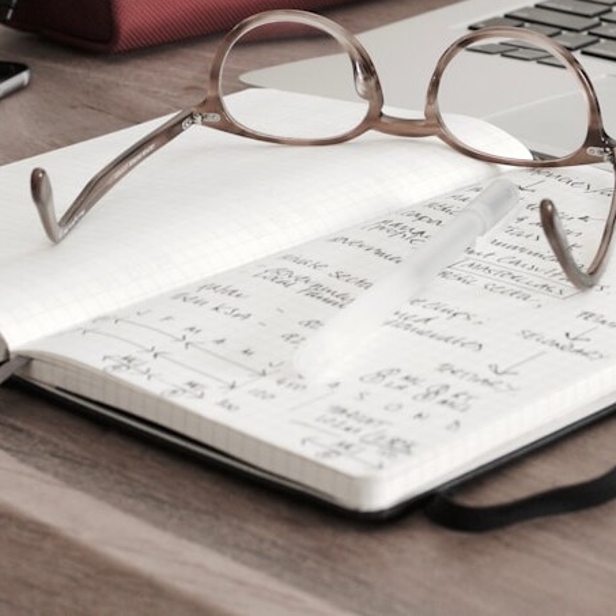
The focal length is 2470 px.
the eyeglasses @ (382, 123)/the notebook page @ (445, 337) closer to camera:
notebook page
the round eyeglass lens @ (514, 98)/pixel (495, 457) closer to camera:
pixel (495, 457)
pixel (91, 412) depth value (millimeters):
600
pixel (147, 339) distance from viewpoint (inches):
24.0
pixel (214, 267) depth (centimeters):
64.7
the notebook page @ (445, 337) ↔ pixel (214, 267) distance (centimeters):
7.4
